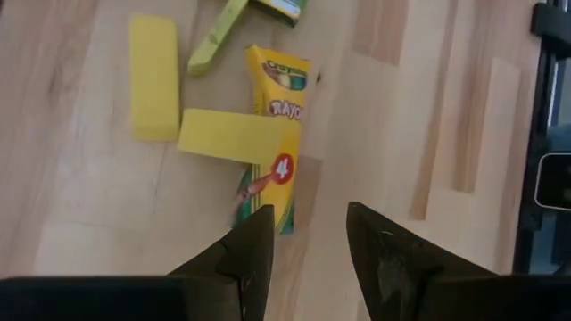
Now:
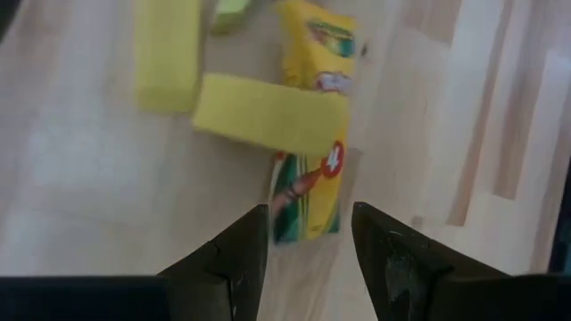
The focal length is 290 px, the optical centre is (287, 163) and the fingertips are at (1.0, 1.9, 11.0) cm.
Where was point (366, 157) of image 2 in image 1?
[326, 164]
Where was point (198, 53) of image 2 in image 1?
[179, 95]
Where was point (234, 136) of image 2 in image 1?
[209, 155]
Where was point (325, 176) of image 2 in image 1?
[276, 182]
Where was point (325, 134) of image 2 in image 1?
[273, 151]
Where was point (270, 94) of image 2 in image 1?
[236, 121]
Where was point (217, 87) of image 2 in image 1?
[194, 119]
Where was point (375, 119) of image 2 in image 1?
[332, 133]
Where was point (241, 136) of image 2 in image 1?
[214, 155]
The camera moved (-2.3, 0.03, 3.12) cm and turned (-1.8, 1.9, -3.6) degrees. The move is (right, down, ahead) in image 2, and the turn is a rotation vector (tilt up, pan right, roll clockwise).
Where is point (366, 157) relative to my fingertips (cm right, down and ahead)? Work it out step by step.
Same point in image 1: (326, 164)
Lens distortion: small
Without the rotation = (326, 164) rotated by (1.8, -1.9, 3.6) degrees = (316, 157)
Shift in x = 316 − 366 = -50 px
Pixels from centre = 316 − 287 = 29 px
Depth = (focal length × move right − pixels from centre × move ahead) ÷ shift = (290 × (-2.3) − 29 × 3.12) ÷ (-50) = (-667 − 90.48) ÷ (-50) = -757.48 ÷ (-50) = 15.1 cm
Right of the camera = (x − centre x) × depth ÷ focal length = (366 − 287) × 15.1 ÷ 290 = 4.1 cm
Down from the camera = (y − centre y) × depth ÷ focal length = (157 − 163) × 15.1 ÷ 290 = -0.3 cm
Offset = (right, down, depth) − fingertips = (4.1, -0.3, 15.1) − (1.0, 1.9, 11.0) = (3.1, -2.2, 4.1) cm
Would the fingertips close on that exact spot? no
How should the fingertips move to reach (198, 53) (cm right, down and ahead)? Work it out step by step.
Same point in image 1: (179, 95)
Lens distortion: small
Without the rotation = (179, 95) rotated by (1.8, -1.9, 3.6) degrees = (172, 77)
Shift in x = 172 − 198 = -26 px
Pixels from centre = 172 − 287 = -115 px
Depth = (focal length × move right − pixels from centre × move ahead) ÷ shift = (290 × (-2.3) − (-115) × 3.12) ÷ (-26) = (-667 − (-358.8)) ÷ (-26) = -308.2 ÷ (-26) = 11.9 cm
Right of the camera = (x − centre x) × depth ÷ focal length = (198 − 287) × 11.9 ÷ 290 = -3.7 cm
Down from the camera = (y − centre y) × depth ÷ focal length = (53 − 163) × 11.9 ÷ 290 = -4.5 cm
Offset = (right, down, depth) − fingertips = (-3.7, -4.5, 11.9) − (1.0, 1.9, 11.0) = (-4.7, -6.4, 0.9) cm
Would the fingertips close on that exact spot? no
